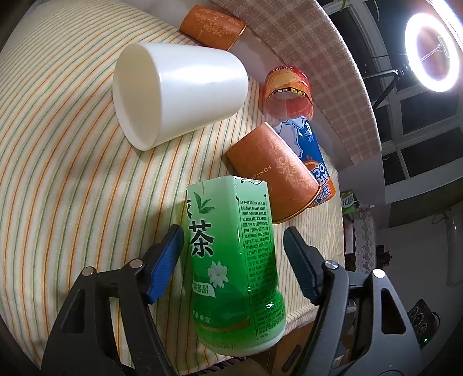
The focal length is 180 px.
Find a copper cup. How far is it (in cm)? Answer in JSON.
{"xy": [261, 156], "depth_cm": 14.8}
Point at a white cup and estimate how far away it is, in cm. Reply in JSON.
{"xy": [169, 90], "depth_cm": 7.5}
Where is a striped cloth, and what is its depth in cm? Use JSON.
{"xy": [82, 199], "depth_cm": 8.3}
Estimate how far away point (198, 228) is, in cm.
10.2
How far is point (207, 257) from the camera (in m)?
0.094
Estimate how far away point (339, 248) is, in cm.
37.3
